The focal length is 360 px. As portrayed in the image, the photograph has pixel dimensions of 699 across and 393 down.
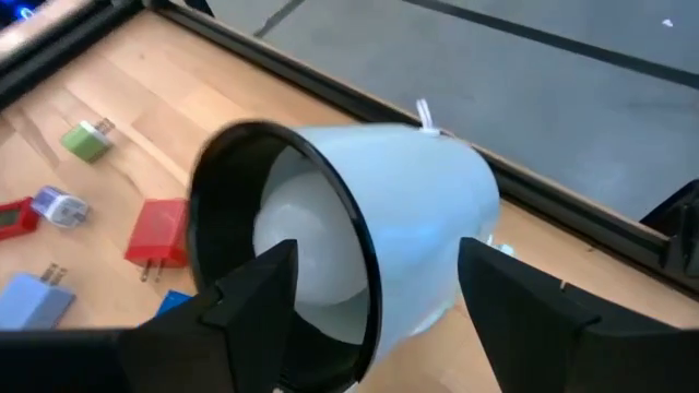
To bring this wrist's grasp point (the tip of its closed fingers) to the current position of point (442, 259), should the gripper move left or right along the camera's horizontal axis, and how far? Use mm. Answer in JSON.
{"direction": "right", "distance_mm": 28}

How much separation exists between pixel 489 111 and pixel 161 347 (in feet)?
4.90

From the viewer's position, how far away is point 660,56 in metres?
1.37

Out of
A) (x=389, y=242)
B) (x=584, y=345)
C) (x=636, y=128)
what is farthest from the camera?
(x=636, y=128)

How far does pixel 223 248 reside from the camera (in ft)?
0.56

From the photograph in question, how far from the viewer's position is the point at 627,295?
0.799ft

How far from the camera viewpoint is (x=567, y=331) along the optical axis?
2.39 inches

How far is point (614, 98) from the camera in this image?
4.297ft

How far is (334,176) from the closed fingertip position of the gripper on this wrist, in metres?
0.03

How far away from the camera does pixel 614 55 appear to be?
1.41 meters

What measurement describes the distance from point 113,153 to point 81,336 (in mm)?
437

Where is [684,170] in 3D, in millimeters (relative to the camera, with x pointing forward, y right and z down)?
(1135, 1087, -75)

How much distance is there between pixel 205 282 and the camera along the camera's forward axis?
0.542ft

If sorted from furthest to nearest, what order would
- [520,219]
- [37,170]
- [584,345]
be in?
[37,170] > [520,219] > [584,345]

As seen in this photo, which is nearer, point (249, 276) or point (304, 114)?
point (249, 276)

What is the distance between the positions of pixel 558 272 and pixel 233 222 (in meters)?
0.23

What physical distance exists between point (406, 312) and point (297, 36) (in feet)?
6.20

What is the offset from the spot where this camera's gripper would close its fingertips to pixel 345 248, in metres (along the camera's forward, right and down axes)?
(0.029, -0.011, 0.003)

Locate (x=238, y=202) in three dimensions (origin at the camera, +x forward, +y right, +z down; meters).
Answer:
(0.171, -0.052, 0.004)

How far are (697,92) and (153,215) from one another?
1.76m

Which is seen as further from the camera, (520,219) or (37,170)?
(37,170)

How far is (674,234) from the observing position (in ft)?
0.78

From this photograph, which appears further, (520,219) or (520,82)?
(520,82)

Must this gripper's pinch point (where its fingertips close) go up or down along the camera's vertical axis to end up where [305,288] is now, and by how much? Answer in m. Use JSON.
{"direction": "down", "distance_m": 0.021}

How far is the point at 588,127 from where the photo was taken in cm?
127.1

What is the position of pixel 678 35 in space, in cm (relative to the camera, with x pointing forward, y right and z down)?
(139.6, 131.1, -62.8)

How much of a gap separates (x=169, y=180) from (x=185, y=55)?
0.20 meters
